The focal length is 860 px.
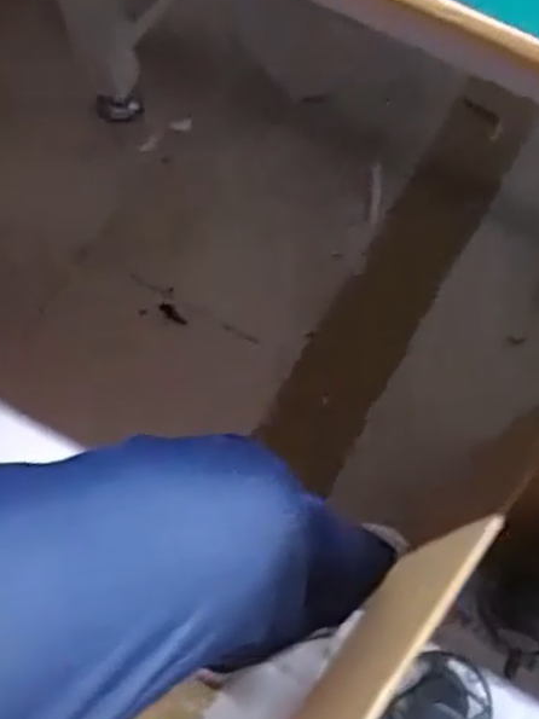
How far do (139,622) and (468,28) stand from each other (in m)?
0.294

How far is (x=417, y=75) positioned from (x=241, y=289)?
1.267 feet

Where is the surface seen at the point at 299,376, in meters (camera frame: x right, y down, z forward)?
(0.035, 0.019, 1.007)

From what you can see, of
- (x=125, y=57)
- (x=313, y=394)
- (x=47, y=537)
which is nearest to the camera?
(x=47, y=537)

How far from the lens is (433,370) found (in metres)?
1.153

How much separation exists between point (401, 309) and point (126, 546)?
2.132 feet

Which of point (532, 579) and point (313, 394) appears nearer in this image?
point (532, 579)

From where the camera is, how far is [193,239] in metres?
1.104

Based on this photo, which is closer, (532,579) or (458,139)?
(532,579)

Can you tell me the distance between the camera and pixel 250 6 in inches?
41.95

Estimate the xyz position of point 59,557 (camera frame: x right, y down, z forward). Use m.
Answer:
(-0.095, 0.090, 0.405)

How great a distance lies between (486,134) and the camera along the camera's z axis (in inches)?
43.87

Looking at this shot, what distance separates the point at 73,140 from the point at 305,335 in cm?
41.6

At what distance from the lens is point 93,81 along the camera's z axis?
112.6 cm

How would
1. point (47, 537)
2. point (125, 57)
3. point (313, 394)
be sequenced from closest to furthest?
1. point (47, 537)
2. point (313, 394)
3. point (125, 57)

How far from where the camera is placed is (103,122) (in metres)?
1.139

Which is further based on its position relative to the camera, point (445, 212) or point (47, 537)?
point (445, 212)

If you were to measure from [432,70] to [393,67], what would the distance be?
0.052 meters

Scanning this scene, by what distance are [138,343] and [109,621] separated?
2.179 ft

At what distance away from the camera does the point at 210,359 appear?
3.370ft

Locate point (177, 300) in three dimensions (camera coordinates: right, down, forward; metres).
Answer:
(-0.110, -0.072, 1.059)

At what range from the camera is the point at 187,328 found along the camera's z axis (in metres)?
1.035

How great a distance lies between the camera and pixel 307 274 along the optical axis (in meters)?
1.061
